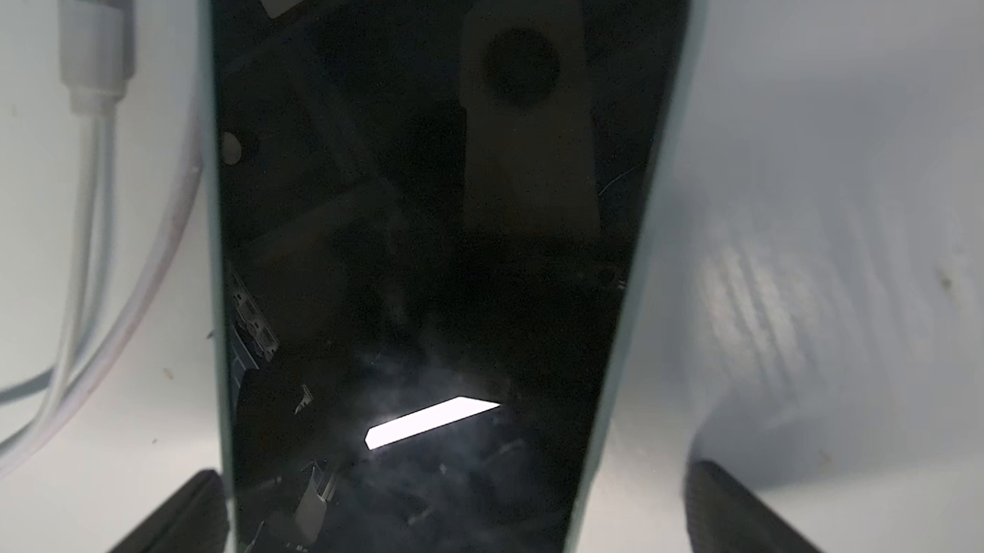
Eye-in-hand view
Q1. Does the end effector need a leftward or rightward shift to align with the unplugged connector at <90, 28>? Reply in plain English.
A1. It's left for the unplugged connector at <90, 28>.

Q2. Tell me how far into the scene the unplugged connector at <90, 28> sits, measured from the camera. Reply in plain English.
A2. 3.4 inches or so.

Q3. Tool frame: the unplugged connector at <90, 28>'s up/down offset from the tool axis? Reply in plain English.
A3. 3.1 inches up.

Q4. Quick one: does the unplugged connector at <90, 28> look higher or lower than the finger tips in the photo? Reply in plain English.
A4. In the photo, the unplugged connector at <90, 28> appears higher than the finger tips.

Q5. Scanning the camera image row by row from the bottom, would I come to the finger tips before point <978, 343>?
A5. Yes.

